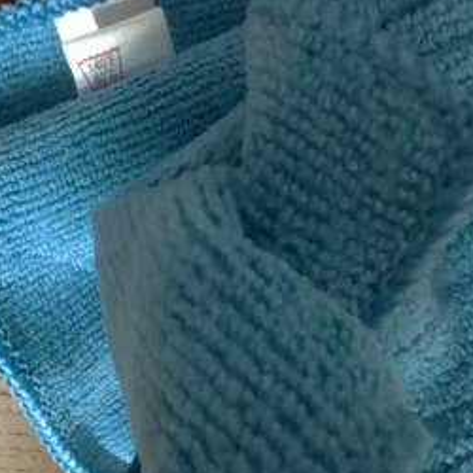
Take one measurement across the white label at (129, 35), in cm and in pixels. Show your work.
Actual size ≈ 2.2 cm
Edges: (67, 56), (168, 23)
Size in pixels = sqrt((168 - 67)^2 + (56 - 23)^2) = 106 px
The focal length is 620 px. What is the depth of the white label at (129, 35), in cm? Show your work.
Depth = focal length * actual size / size in pixels = 620 * 2.2 / 106 = 12.9 cm
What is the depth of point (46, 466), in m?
0.172
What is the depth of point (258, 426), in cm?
6.6
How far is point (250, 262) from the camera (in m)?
0.075
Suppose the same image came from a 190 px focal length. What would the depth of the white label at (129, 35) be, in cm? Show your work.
Depth = focal length * actual size / size in pixels = 190 * 2.2 / 106 = 3.9 cm
